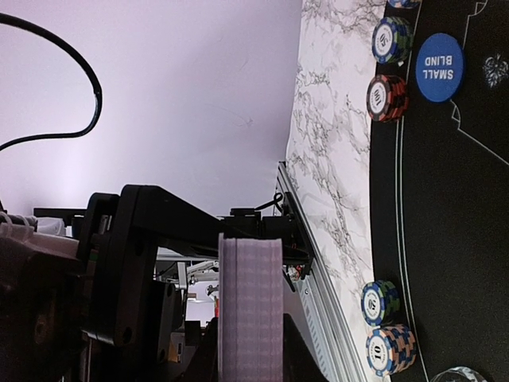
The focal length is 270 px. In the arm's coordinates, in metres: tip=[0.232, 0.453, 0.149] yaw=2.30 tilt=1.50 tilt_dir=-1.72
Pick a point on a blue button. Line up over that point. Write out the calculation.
Blue button: pixel (441, 60)
Going straight down, the gripper lands at: (250, 327)
Offset right in the image ≈ 0.031 m
Offset up in the image ≈ 0.140 m
Image right, in the arm's axes = (cos(yaw), sin(yaw)) = (cos(2.30), sin(2.30)) = (-0.666, 0.746)
Image up, in the arm's axes = (-sin(yaw), cos(yaw)) = (-0.746, -0.666)
Move = offset right · image right + offset up · image up = 0.031 · (-0.666, 0.746) + 0.140 · (-0.746, -0.666) = (-0.125, -0.070) m
Goal = tip + move = (0.232, 0.453) + (-0.125, -0.070) = (0.107, 0.383) m
Distance to move = √((-0.125)² + (-0.070)²) = 0.143 m
Already lined up (within 0.02 m)? 0.143 ≥ 0.02, so no
